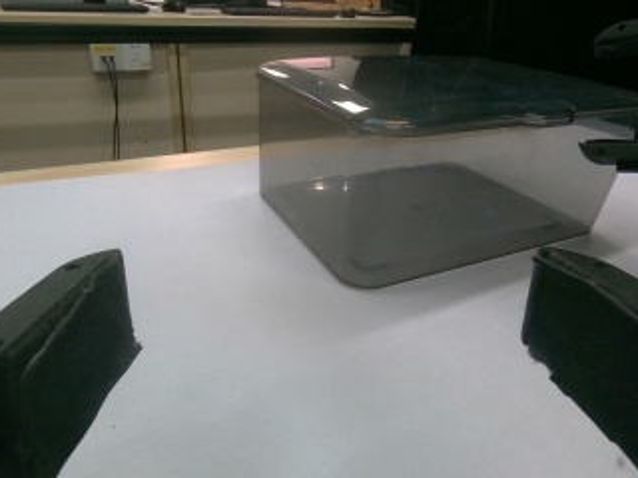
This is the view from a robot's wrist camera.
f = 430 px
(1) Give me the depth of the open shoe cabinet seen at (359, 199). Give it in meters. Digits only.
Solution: Not in view.
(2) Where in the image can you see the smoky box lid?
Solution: (459, 90)
